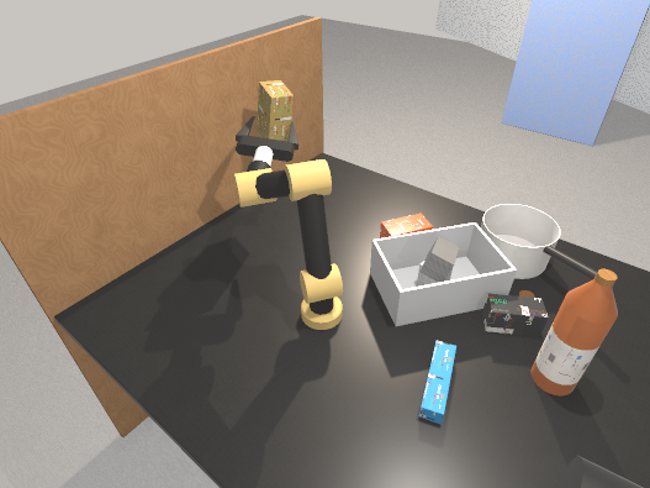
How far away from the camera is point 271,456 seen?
2.782ft

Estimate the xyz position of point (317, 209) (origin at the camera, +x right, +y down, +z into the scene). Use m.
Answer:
(-0.017, -0.076, 0.955)

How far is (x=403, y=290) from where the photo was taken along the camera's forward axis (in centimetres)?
101.6

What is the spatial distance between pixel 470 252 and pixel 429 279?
19.2cm

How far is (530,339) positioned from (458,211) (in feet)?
1.723

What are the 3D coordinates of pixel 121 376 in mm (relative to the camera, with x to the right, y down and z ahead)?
(-462, 299, 988)

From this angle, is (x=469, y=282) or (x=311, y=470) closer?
(x=311, y=470)

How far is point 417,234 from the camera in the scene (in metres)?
1.177

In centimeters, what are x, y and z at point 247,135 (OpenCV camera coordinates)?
(-21.0, -29.3, 116.9)

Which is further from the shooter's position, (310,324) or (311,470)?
(310,324)

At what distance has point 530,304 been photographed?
40.95 inches

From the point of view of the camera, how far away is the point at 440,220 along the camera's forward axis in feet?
4.665

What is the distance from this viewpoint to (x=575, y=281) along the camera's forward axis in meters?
1.202

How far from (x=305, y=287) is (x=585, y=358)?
0.584 meters

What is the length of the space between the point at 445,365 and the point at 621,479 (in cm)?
56.1

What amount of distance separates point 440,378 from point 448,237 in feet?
1.392

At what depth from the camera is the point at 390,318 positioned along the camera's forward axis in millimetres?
1110

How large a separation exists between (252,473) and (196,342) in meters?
0.348

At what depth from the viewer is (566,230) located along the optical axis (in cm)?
237.8

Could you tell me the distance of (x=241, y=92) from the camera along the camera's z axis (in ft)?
4.352
